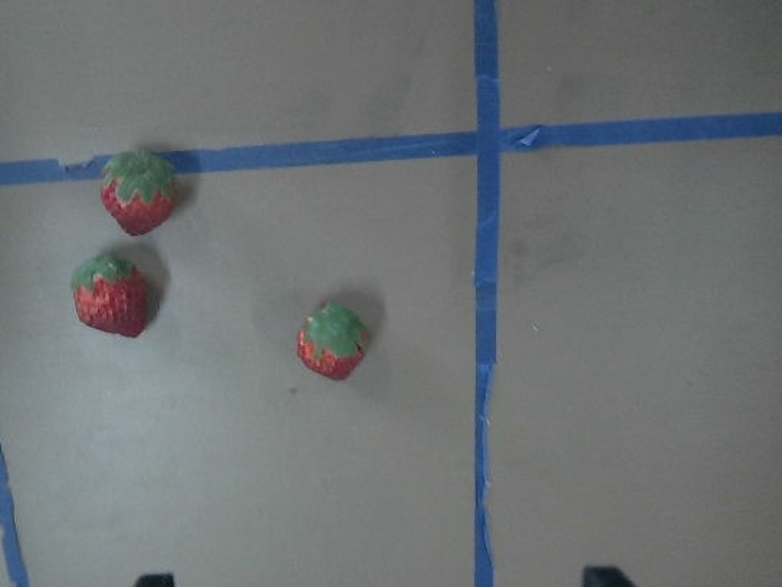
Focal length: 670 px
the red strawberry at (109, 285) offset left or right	left 10.4 cm
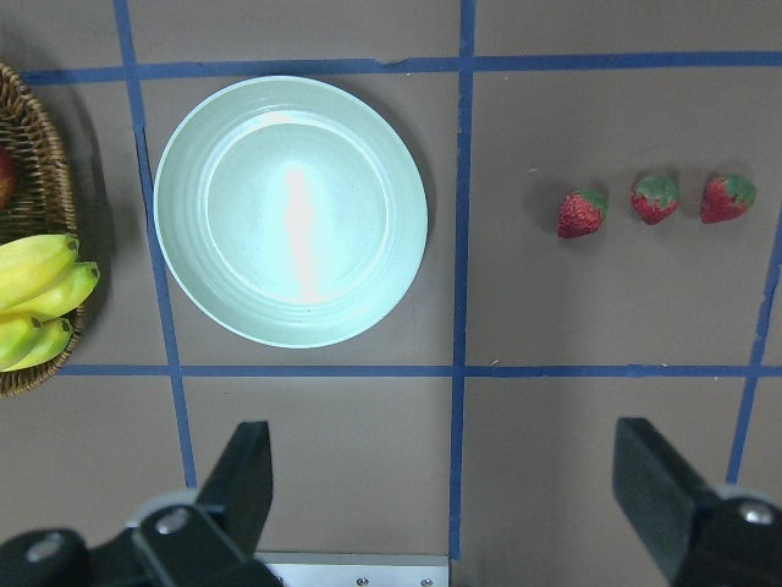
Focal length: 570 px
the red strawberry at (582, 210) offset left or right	right 11.0 cm
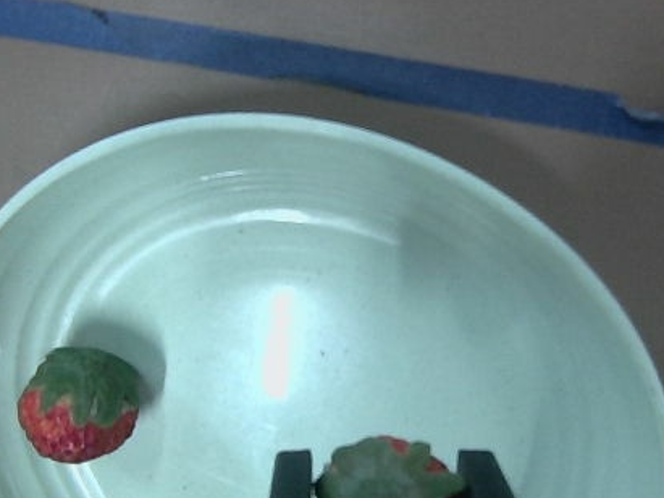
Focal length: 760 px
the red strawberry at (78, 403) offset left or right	left 7.9 cm
